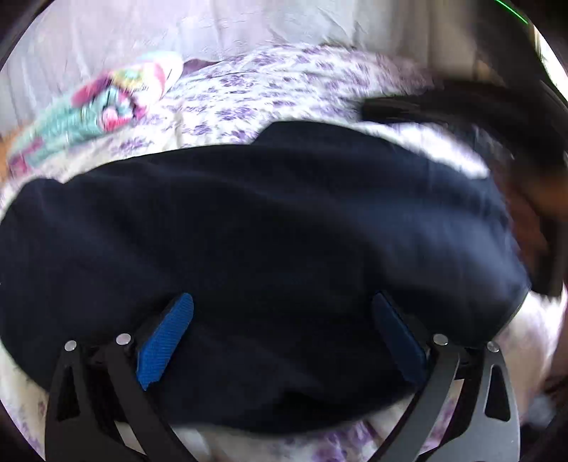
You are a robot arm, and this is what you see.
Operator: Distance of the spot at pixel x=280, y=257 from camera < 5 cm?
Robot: No
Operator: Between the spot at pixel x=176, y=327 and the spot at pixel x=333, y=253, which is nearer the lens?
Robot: spot at pixel x=176, y=327
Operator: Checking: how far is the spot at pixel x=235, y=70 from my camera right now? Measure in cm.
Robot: 50.1
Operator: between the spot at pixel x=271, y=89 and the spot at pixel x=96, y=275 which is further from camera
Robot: spot at pixel x=271, y=89
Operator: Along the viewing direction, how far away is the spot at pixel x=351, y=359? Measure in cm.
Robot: 9.1
